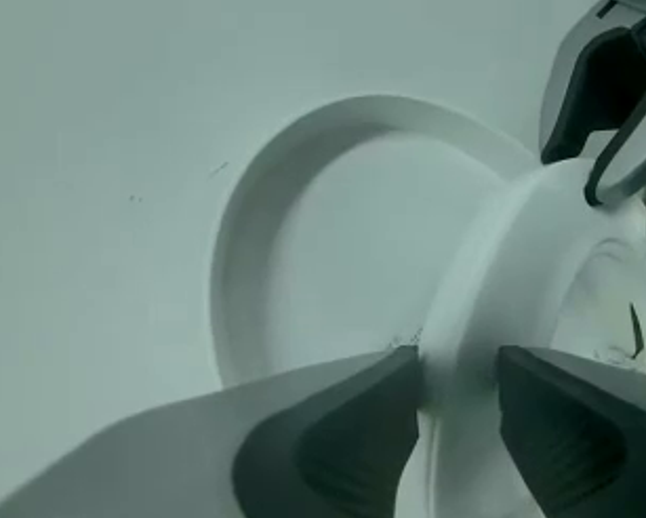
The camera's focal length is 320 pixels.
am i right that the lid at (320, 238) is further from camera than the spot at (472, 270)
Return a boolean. True
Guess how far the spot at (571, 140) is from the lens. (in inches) Maybe 5.2 in.
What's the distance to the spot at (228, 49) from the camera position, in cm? It's about 24.0 cm away.
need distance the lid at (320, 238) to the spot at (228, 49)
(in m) 0.172 m
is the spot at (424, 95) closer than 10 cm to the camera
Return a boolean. False
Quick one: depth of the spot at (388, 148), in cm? I'd estimate 26.0 cm.
